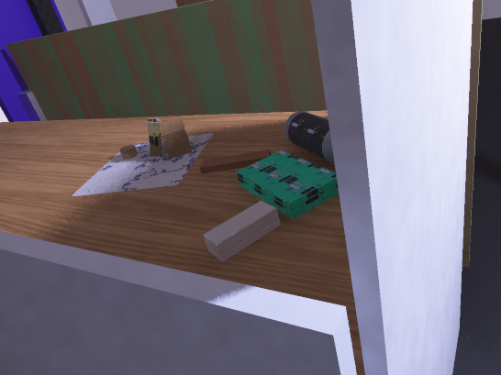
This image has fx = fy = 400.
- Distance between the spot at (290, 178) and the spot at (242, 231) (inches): 6
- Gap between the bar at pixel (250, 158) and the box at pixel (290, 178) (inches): 1
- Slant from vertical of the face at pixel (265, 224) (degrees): 0
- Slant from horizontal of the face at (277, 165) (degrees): 0
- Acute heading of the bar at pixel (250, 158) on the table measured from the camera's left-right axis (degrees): 7
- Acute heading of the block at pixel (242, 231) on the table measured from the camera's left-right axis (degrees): 36
